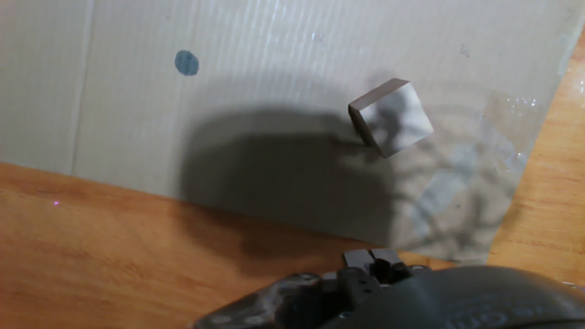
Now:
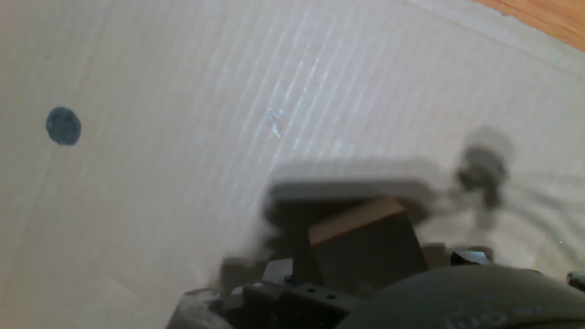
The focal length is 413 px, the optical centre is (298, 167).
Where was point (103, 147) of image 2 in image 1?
[214, 73]
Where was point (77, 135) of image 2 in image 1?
[197, 68]
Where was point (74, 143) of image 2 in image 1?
[195, 73]
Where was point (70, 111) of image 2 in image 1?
[189, 52]
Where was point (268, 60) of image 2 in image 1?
[311, 0]
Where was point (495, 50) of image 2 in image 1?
out of view
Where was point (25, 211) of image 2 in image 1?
[171, 121]
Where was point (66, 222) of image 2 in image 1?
[198, 124]
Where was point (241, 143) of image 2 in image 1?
[301, 58]
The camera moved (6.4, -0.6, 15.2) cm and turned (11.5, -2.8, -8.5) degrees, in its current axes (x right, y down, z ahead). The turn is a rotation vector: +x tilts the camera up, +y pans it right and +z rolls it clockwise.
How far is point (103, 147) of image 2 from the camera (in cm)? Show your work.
In image 1: (214, 73)
Lens distortion: small
Corrected for the turn = (214, 73) rotated by (-11.5, 2.8, 8.5) degrees = (245, 148)
Shift in x = 245 - 103 = 142 px
Pixels from centre = 245 - 298 = -53 px
Depth = (focal length * move right - pixels from centre * move ahead) / shift = (413 * 6.4 - (-53) * 15.2) / 142 = (2643.2 - (-805.6)) / 142 = 3448.8 / 142 = 24.3 cm
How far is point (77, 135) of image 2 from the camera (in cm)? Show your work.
In image 1: (197, 68)
Lens distortion: small
Corrected for the turn = (197, 68) rotated by (-11.5, 2.8, 8.5) degrees = (230, 141)
Shift in x = 230 - 77 = 153 px
Pixels from centre = 230 - 298 = -68 px
Depth = (focal length * move right - pixels from centre * move ahead) / shift = (413 * 6.4 - (-68) * 15.2) / 153 = (2643.2 - (-1033.6)) / 153 = 3676.8 / 153 = 24.0 cm
